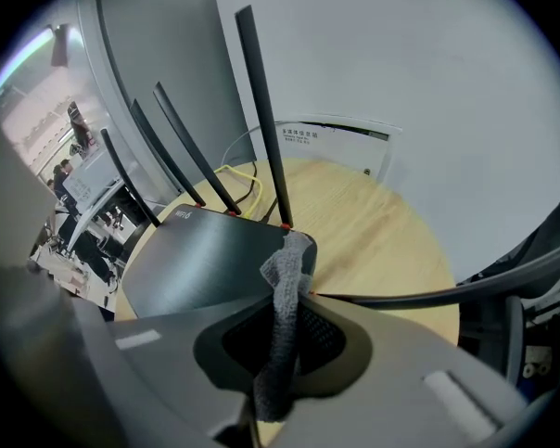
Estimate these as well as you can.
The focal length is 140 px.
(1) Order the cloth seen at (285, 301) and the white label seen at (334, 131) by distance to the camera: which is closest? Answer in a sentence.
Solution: Comparing the cloth seen at (285, 301) with the white label seen at (334, 131), the nearer to the camera is the cloth.
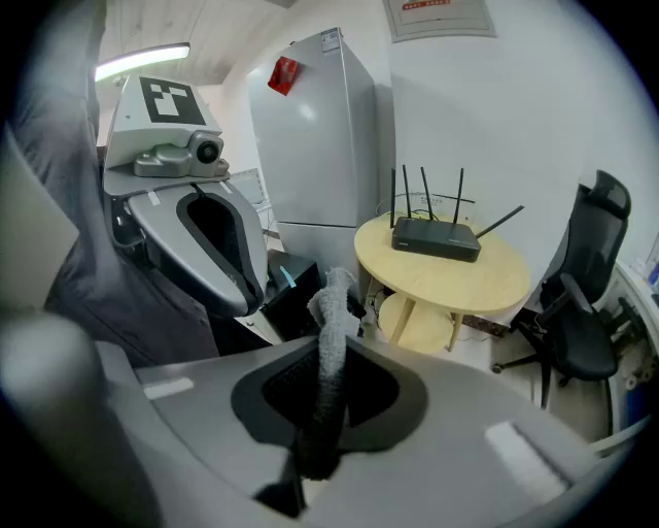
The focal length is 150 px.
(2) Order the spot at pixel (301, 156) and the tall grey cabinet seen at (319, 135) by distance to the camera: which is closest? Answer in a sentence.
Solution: Comparing the spot at pixel (301, 156) with the tall grey cabinet seen at (319, 135), the nearer to the camera is the tall grey cabinet seen at (319, 135).
